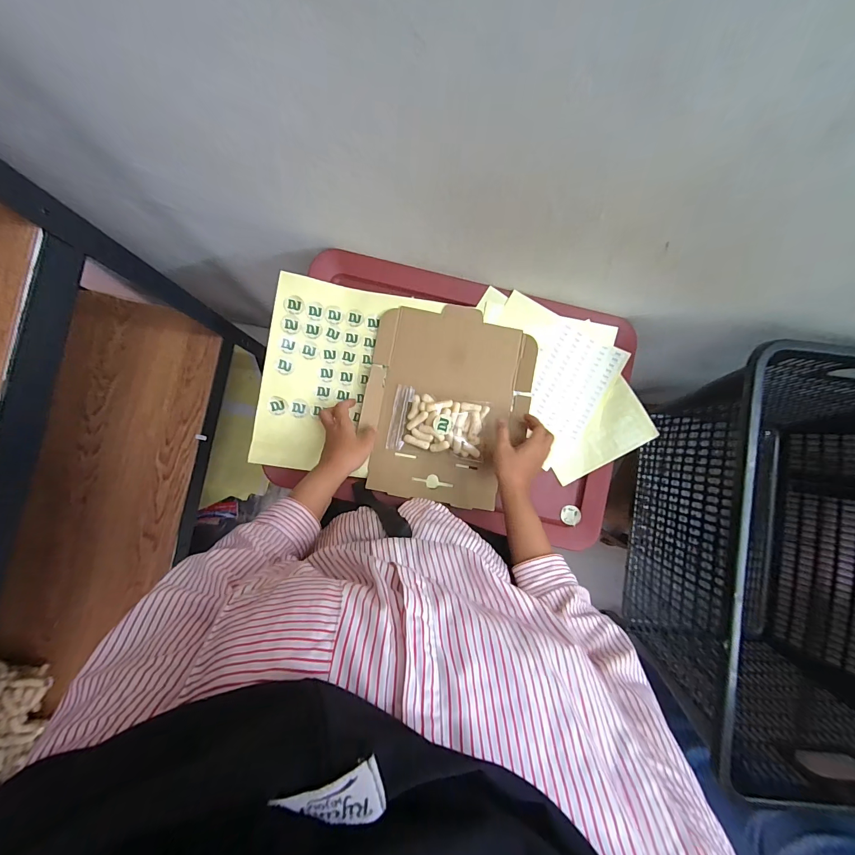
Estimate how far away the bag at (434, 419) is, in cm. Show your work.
Endpoints: (392, 418), (483, 431)
True size: about 13.7 cm
Size in the image = sqrt((483 - 392)^2 + (431 - 418)^2) = 92 px
Focal length: about 370 px
Distance = focal length * true size / size in the image = 370 * 13.7 / 92 = 55.1 cm
